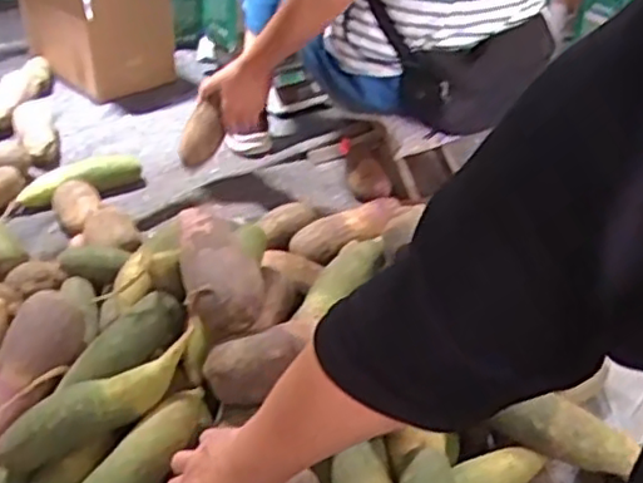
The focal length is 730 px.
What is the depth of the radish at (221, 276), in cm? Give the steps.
Opposite edges: (201, 207), (231, 338)
Real size ≈ 14.1 cm
Apparent size = √((231 - 201)² + (338 - 207)²) = 134 px
Depth = focal length · real size / apparent size = 730 · 14.1 / 134 = 76.8 cm
